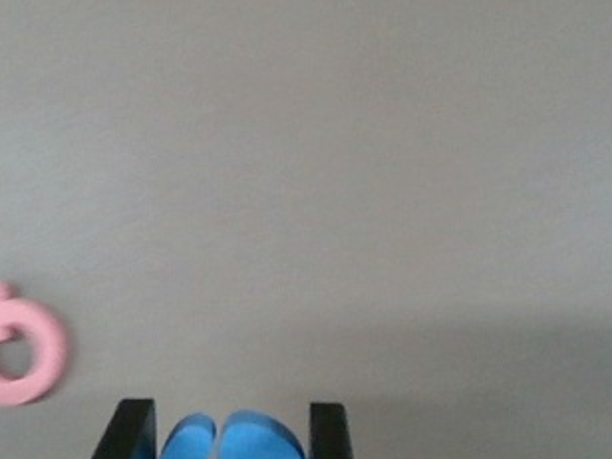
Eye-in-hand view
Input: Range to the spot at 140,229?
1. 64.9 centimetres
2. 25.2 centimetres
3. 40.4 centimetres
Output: 2.
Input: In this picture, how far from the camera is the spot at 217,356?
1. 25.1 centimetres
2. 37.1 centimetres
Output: 1.
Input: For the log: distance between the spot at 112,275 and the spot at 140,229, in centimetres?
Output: 1.7 centimetres
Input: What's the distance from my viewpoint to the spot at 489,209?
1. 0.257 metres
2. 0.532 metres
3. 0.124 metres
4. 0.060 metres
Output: 1.
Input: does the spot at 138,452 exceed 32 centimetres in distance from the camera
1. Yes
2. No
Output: 2.
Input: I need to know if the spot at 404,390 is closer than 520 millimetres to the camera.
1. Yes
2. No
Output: 1.
